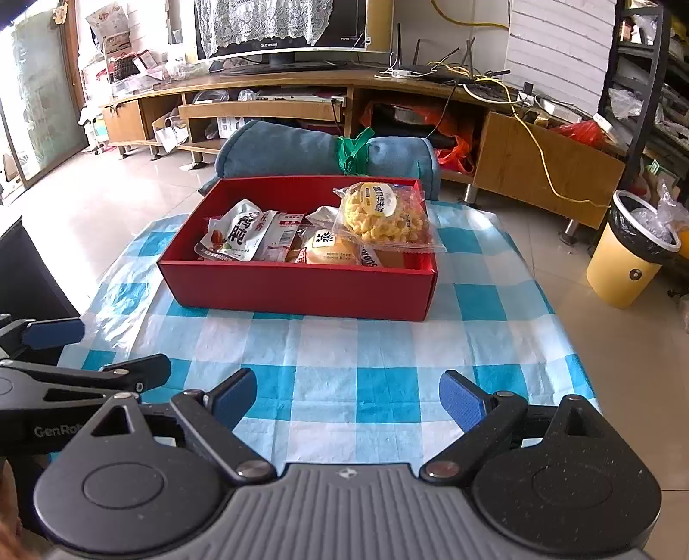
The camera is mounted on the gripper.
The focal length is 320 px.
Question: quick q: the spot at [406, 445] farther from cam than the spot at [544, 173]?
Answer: no

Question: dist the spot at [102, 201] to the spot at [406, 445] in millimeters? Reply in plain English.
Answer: Between the spot at [102, 201] and the spot at [406, 445], the distance is 1563 mm.

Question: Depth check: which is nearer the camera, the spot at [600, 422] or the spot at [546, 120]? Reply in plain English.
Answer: In the depth comparison of the spot at [600, 422] and the spot at [546, 120], the closer one is the spot at [600, 422].

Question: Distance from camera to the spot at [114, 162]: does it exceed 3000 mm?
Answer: no

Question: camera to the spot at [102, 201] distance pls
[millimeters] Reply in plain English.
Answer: In camera coordinates, the spot at [102, 201] has a depth of 1109 mm.

